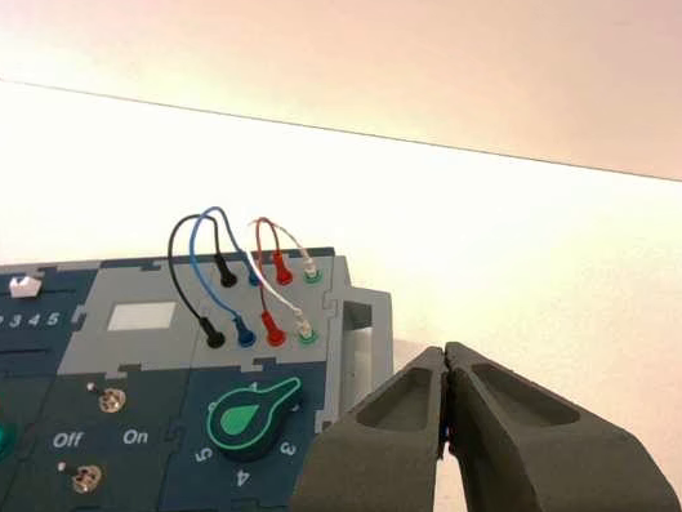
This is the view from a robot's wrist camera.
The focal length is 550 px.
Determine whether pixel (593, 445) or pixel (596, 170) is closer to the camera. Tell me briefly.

pixel (593, 445)

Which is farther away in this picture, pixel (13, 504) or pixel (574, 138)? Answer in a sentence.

Pixel (574, 138) is deeper.

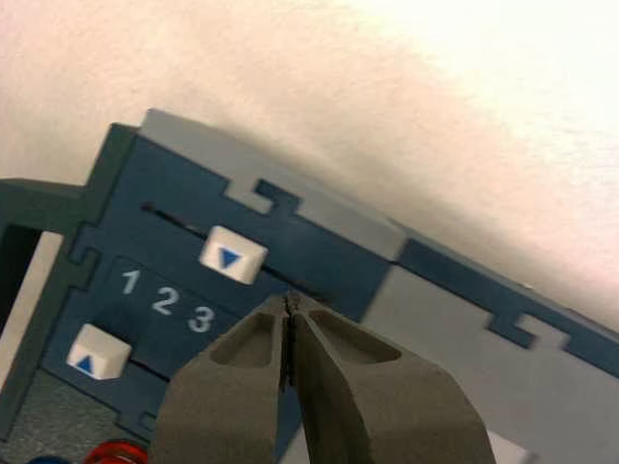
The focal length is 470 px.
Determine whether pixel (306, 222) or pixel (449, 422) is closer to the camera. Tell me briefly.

pixel (449, 422)

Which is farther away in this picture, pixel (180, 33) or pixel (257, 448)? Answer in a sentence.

Pixel (180, 33) is deeper.

